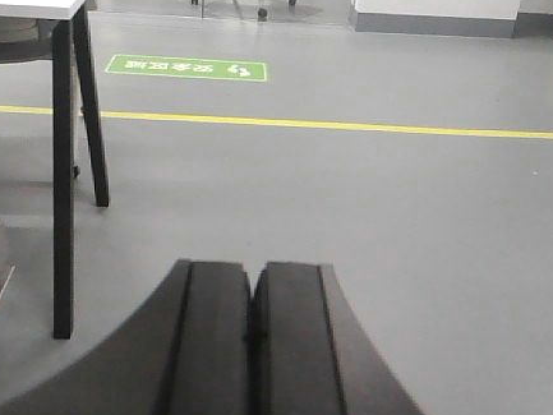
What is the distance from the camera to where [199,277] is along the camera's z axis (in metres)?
0.109

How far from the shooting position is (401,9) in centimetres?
388.6

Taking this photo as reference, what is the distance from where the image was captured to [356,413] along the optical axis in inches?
3.25

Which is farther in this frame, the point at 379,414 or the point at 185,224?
the point at 185,224

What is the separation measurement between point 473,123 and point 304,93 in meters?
0.736

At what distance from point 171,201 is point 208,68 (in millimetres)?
1343

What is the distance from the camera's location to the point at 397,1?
3.864 meters

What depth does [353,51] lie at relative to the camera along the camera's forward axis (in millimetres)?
3523

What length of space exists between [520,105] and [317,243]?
5.286ft

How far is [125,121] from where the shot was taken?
2.433 m

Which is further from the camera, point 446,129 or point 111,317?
point 446,129

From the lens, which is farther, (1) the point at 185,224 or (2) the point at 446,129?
(2) the point at 446,129

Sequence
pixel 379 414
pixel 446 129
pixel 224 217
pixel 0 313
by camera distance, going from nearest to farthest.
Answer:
pixel 379 414, pixel 0 313, pixel 224 217, pixel 446 129

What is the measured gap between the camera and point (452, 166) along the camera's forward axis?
230.3 cm

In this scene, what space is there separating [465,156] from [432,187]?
319mm

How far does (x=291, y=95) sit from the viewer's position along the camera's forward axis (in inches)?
111.69

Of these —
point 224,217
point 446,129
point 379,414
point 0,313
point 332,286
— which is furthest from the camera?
point 446,129

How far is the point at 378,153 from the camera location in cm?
235.5

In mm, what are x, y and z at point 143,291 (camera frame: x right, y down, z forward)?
(-327, 207, 1548)

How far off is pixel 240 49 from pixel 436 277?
2111 millimetres

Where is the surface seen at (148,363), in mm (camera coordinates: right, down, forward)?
(-17, 21, 85)

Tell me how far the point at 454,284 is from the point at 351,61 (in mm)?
1927

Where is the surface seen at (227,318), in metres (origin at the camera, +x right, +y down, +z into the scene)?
(-0.008, 0.017, 0.100)
